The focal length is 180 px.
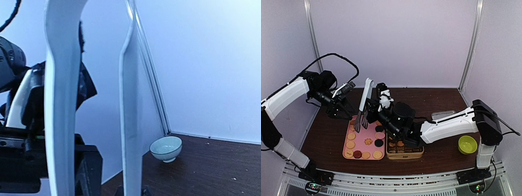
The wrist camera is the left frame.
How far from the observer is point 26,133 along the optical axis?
0.143 m

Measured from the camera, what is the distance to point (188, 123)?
0.727 meters

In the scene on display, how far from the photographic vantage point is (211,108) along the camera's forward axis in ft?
2.033

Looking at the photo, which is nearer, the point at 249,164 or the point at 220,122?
the point at 249,164

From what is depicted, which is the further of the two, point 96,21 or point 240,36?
point 96,21

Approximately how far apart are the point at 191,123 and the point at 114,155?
33.2cm

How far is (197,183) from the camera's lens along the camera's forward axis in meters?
0.442

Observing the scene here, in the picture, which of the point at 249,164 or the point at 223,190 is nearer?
the point at 223,190

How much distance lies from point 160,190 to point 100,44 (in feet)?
1.704

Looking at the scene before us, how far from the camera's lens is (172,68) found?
0.696 m

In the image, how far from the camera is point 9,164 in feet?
0.436

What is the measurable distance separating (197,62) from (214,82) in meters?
0.094

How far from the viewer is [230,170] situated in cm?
43.3

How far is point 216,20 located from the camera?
1.610 ft

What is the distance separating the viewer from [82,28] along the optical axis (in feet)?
1.924

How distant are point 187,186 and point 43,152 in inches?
17.00

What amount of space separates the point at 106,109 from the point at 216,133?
426mm

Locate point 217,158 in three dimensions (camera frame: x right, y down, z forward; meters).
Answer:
(0.274, 0.192, 0.509)

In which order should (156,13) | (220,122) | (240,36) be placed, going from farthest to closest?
(156,13) > (220,122) > (240,36)

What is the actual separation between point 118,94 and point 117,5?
1.192 feet

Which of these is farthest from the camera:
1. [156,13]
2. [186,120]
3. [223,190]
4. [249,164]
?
[186,120]

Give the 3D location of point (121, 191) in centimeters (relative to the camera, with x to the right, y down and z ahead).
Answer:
(-0.4, 4.7, 8.3)

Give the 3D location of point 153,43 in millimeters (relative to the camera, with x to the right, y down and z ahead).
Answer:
(95, -222, 722)
